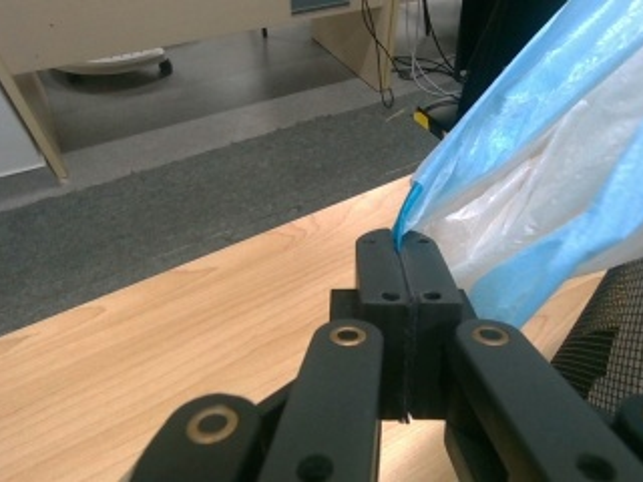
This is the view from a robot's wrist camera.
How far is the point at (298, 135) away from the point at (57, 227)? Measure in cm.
76.7
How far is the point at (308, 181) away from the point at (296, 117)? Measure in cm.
35.6
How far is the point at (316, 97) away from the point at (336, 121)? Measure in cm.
18.0
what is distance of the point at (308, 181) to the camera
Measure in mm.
1335
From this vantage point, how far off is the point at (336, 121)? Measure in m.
1.562
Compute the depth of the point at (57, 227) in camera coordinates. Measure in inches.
47.5
